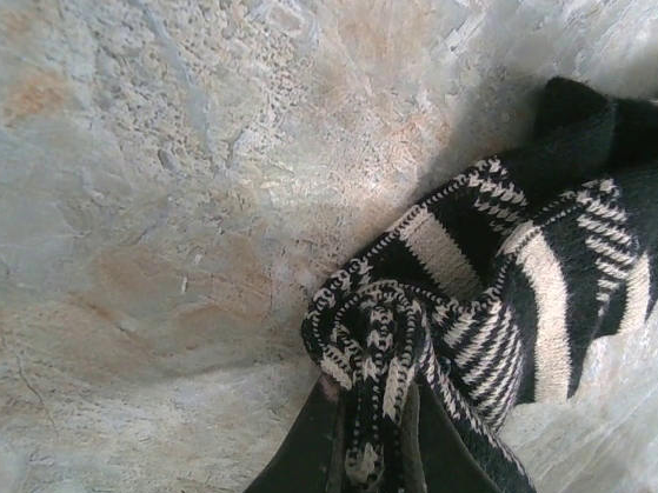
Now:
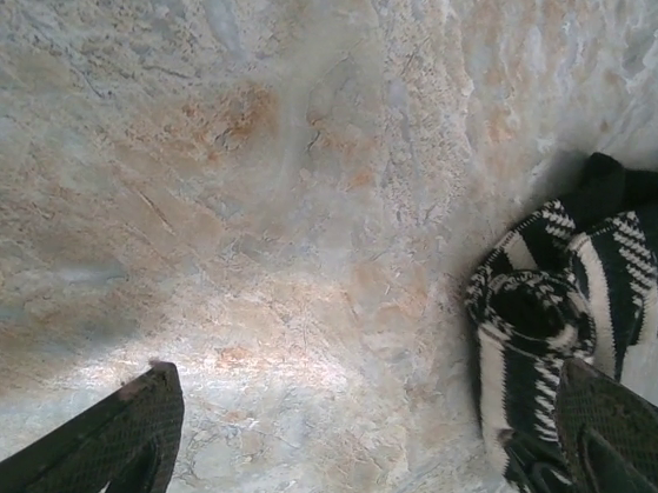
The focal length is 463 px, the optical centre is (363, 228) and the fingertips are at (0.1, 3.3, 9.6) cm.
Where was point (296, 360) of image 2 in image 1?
[28, 421]
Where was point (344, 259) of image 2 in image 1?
[62, 252]
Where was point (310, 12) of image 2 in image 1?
out of view
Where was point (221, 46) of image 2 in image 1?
out of view
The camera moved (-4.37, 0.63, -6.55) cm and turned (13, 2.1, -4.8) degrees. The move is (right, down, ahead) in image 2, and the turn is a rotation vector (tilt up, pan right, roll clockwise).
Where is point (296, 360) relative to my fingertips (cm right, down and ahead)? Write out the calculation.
In image 1: (28, 421)
Lens distortion: small
Corrected for the turn = (28, 421) rotated by (-13, -2.1, 4.8) degrees = (-67, 532)
Disparity in x = -67 - 296 = -363 px
Pixels from centre = -67 - 363 = -430 px
Depth = (focal length × move right - pixels from centre × move ahead) / disparity = (463 × (-4.37) - (-430) × (-6.55)) / (-363) = (-2023.31 - 2816.5) / (-363) = -4839.81 / (-363) = 13.3 cm
Right of the camera = (x - centre x) × depth / focal length = (296 - 363) × 13.3 / 463 = -1.9 cm
Down from the camera = (y - centre y) × depth / focal length = (360 - 228) × 13.3 / 463 = 3.8 cm
Offset = (right, down, depth) - fingertips = (-1.9, 3.8, 13.3) - (0.1, 3.3, 9.6) = (-2.0, 0.5, 3.7) cm
Between the fingers? no
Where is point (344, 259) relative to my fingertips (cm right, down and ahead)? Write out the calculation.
In image 1: (62, 252)
Lens distortion: small
Corrected for the turn = (62, 252) rotated by (-13, -2.1, 4.8) degrees = (21, 334)
Disparity in x = 21 - 344 = -323 px
Pixels from centre = 21 - 363 = -342 px
Depth = (focal length × move right - pixels from centre × move ahead) / disparity = (463 × (-4.37) - (-342) × (-6.55)) / (-323) = (-2023.31 - 2240.1) / (-323) = -4263.41 / (-323) = 13.2 cm
Right of the camera = (x - centre x) × depth / focal length = (344 - 363) × 13.2 / 463 = -0.5 cm
Down from the camera = (y - centre y) × depth / focal length = (259 - 228) × 13.2 / 463 = 0.9 cm
Offset = (right, down, depth) - fingertips = (-0.5, 0.9, 13.2) - (0.1, 3.3, 9.6) = (-0.6, -2.4, 3.6) cm
Between the fingers? no
